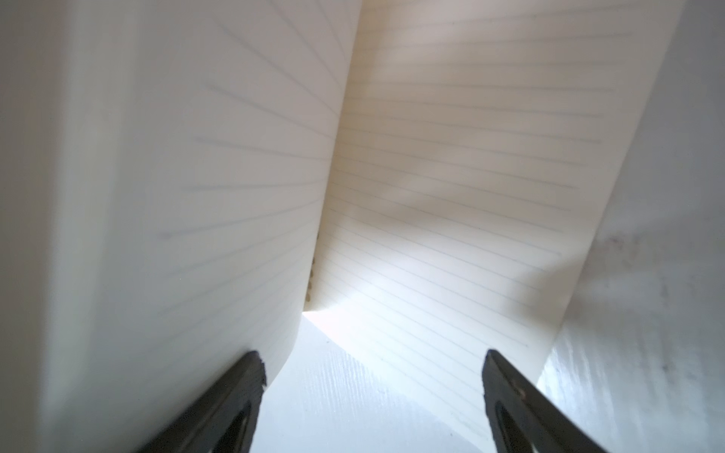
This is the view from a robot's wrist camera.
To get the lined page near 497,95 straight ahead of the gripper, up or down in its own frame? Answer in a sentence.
In the end effector's frame, the vertical direction toward the lined page near 497,95 is up.
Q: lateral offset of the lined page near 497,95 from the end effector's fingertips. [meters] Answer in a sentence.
I need to move sideways to line up with the lined page near 497,95, and the move is 0.055 meters to the right.
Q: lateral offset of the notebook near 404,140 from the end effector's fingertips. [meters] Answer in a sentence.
I need to move sideways to line up with the notebook near 404,140, and the move is 0.020 meters to the right.
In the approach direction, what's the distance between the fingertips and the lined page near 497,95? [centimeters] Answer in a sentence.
Depth-wise, along the approach, the lined page near 497,95 lies in front of the fingers by 5.6 centimeters.
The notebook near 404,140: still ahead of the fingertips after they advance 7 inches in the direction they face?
no
